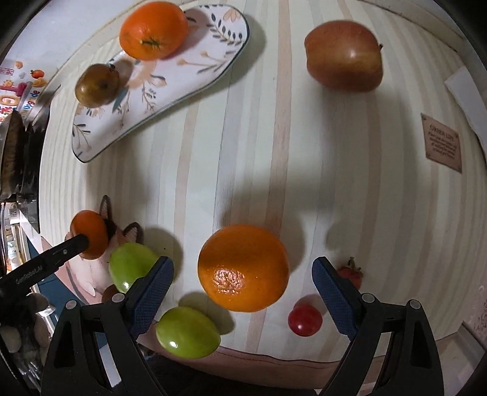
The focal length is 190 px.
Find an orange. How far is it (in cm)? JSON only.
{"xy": [242, 261], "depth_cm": 10.8}
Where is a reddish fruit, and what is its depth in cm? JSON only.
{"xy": [305, 319], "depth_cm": 12.6}
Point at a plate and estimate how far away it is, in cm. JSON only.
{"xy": [154, 86], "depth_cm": 16.1}
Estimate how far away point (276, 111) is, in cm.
14.1
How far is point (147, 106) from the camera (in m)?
0.163
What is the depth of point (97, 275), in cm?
21.5
